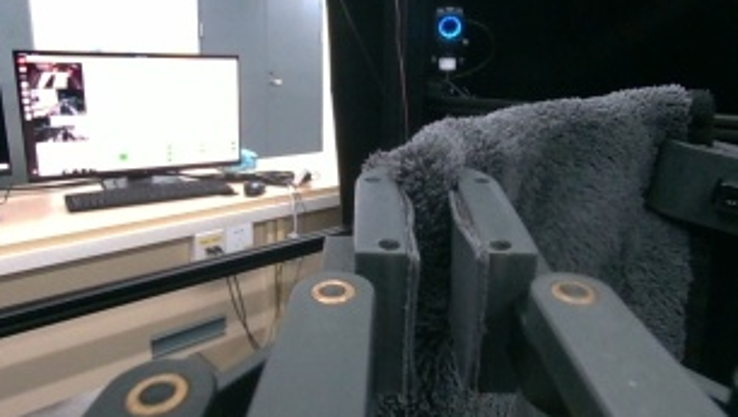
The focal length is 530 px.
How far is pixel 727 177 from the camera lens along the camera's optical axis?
160 millimetres

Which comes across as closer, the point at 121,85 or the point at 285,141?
the point at 121,85

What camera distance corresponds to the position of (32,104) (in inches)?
54.14

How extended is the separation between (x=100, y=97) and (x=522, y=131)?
5.141ft

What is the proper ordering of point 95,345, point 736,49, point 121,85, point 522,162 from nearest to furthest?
point 522,162
point 736,49
point 95,345
point 121,85

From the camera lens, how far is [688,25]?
0.939 m

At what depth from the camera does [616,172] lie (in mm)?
169

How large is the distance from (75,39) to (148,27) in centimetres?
45.3

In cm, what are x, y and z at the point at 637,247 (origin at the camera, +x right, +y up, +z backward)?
(9.1, -1.3, -17.7)

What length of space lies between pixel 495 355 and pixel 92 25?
3.795 metres

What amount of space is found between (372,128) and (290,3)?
3.958m

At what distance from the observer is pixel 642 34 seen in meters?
1.003

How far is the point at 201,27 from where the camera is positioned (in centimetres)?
430.6

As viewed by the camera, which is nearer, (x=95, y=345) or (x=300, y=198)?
(x=95, y=345)

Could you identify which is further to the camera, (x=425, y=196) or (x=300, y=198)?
(x=300, y=198)

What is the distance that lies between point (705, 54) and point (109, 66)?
1444 millimetres

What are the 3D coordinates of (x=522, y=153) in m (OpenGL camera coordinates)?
(0.042, 0.015, -0.144)

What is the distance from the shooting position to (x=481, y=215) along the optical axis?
0.295 ft

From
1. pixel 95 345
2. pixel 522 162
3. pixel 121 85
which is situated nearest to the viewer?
pixel 522 162

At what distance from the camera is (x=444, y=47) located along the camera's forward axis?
130.3 cm

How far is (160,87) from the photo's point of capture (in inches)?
60.51

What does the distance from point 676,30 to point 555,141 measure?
1005 mm

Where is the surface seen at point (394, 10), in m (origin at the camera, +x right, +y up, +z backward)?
(0.061, 0.476, -1.236)
